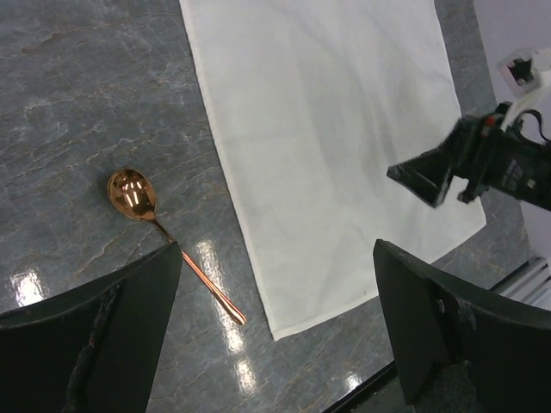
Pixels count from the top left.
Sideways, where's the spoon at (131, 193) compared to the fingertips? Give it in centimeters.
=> 13.6 cm to the left.
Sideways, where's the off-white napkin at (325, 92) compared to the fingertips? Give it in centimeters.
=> 6.6 cm to the right.
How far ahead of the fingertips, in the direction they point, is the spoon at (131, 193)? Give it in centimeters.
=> ~12.8 cm.
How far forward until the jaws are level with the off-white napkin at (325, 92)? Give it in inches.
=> ~13.5 in.
